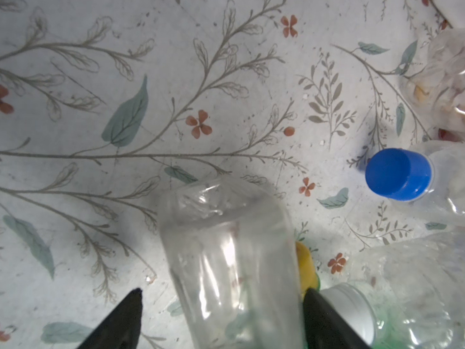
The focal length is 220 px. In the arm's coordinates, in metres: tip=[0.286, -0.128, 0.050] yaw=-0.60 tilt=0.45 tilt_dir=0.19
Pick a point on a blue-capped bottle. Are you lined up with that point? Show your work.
Blue-capped bottle: pixel (450, 183)
Spot straight below the gripper: (198, 258)
Gap right in the picture ~ 0.147 m
Gap up in the picture ~ 0.041 m
Picture right, in the arm's axes = (cos(yaw), sin(yaw)) = (cos(-0.60), sin(-0.60)) = (0.825, -0.565)
Picture up, in the arm's axes = (-sin(yaw), cos(yaw)) = (0.565, 0.825)
Move = gap right * picture right + gap up * picture up = 0.147 * (0.825, -0.565) + 0.041 * (0.565, 0.825) = (0.144, -0.049) m
Target = tip + move = (0.286, -0.128) + (0.144, -0.049) = (0.430, -0.177) m
Length of the move = sqrt(0.144**2 + (-0.049)**2) = 0.152 m
Lined up (within 0.02 m)? 0.152 >= 0.02, so no
